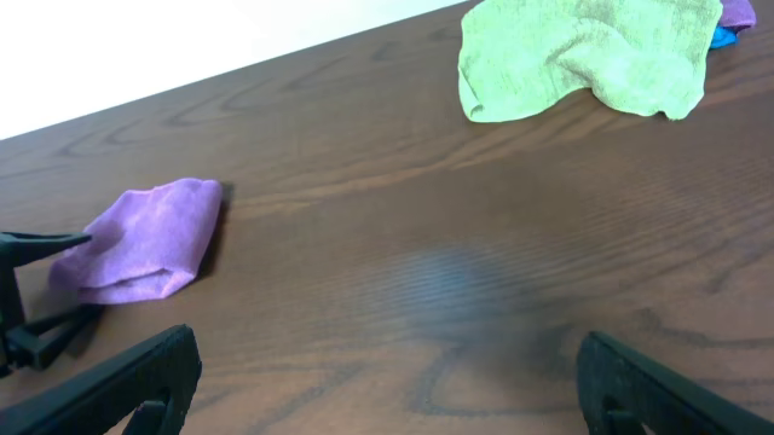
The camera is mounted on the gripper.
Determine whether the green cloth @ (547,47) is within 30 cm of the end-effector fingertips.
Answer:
No
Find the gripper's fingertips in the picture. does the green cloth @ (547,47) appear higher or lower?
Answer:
Higher
